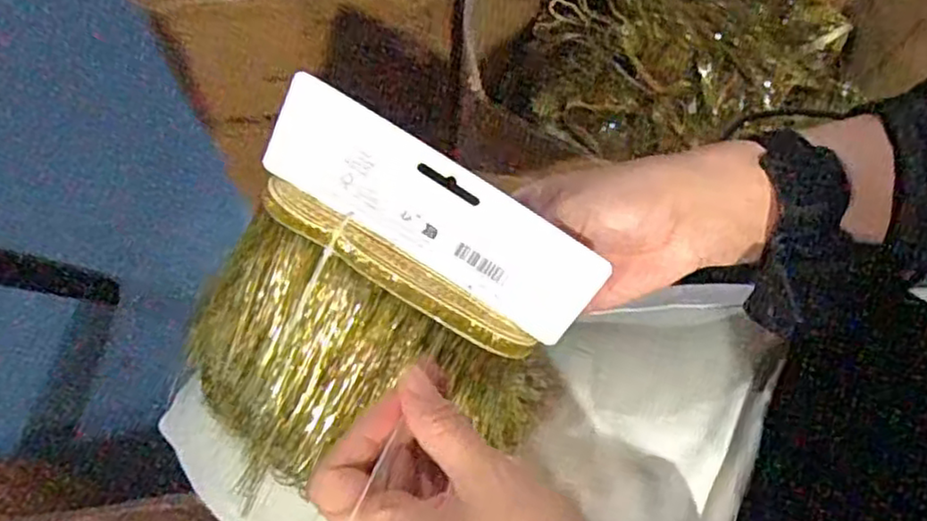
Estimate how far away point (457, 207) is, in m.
0.320
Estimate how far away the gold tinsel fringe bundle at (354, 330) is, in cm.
37.2
